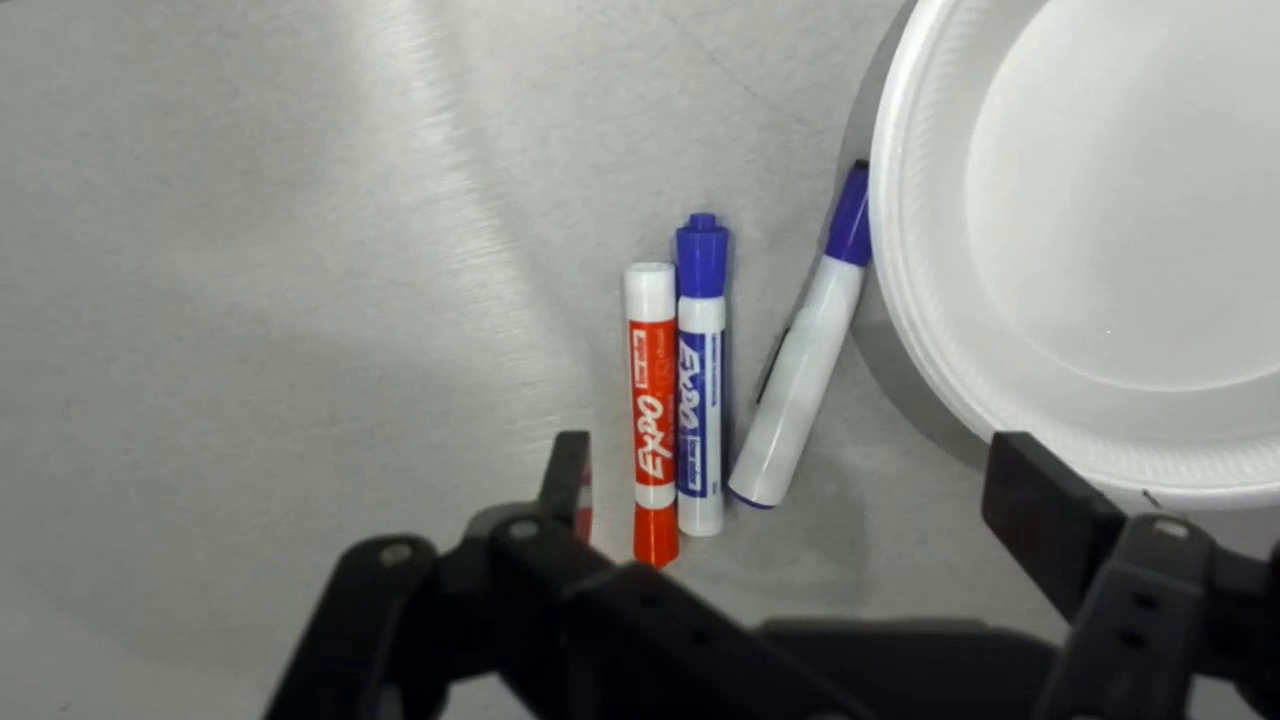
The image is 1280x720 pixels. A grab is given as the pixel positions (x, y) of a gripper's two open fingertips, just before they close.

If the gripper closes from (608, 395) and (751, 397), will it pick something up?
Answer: Yes

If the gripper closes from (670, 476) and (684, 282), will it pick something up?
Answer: No

